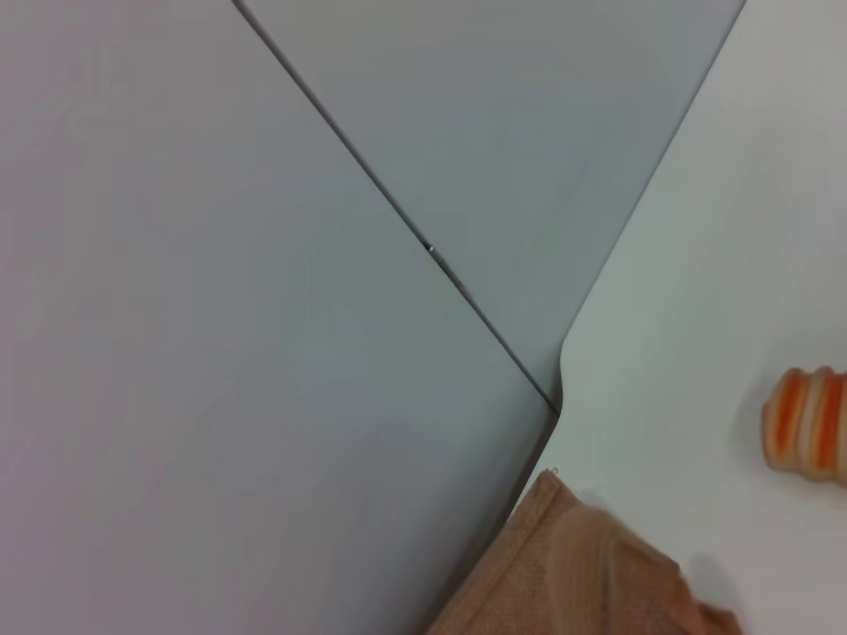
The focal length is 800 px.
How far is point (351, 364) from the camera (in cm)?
39.9
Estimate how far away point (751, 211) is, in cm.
50.6
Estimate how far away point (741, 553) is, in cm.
40.8
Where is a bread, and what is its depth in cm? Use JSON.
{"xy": [806, 421], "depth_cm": 38.0}
